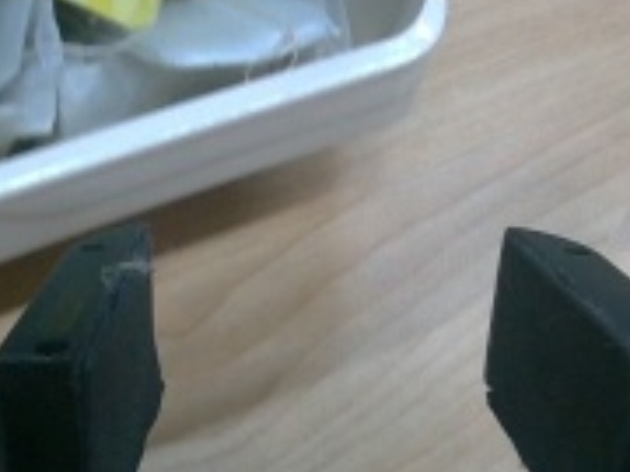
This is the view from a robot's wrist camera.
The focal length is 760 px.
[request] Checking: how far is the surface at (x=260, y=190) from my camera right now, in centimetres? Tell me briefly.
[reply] The z-distance from the camera to the surface at (x=260, y=190) is 20.0 centimetres.
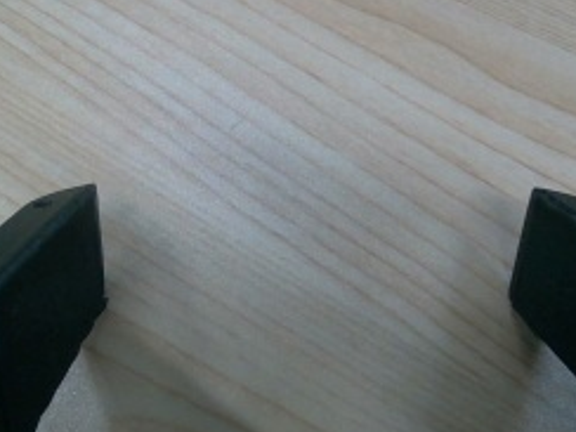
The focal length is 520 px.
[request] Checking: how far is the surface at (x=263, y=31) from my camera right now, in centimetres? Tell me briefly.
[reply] The z-distance from the camera to the surface at (x=263, y=31) is 14.0 centimetres.
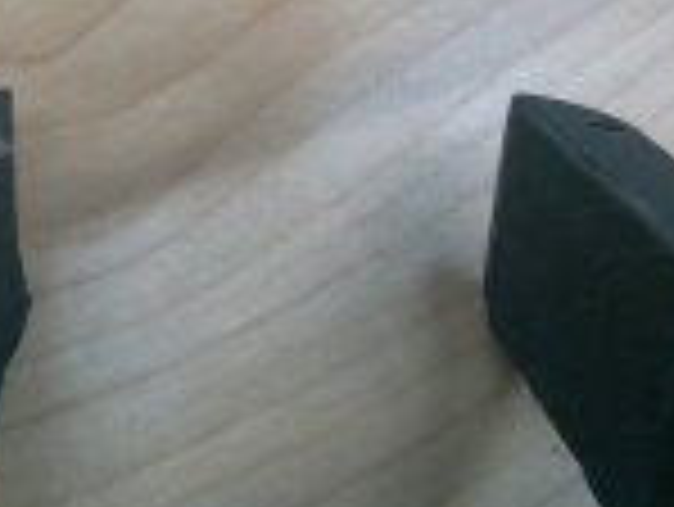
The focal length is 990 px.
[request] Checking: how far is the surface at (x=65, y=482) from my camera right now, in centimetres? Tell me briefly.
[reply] The z-distance from the camera to the surface at (x=65, y=482) is 10.5 centimetres.
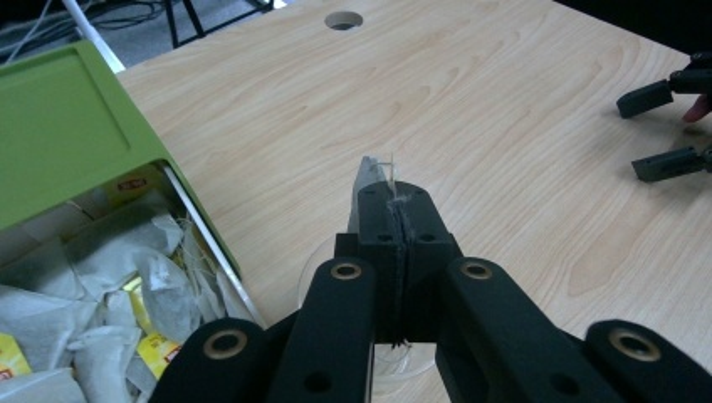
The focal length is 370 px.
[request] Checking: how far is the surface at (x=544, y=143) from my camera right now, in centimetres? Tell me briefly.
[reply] The z-distance from the camera to the surface at (x=544, y=143) is 34.3 centimetres.
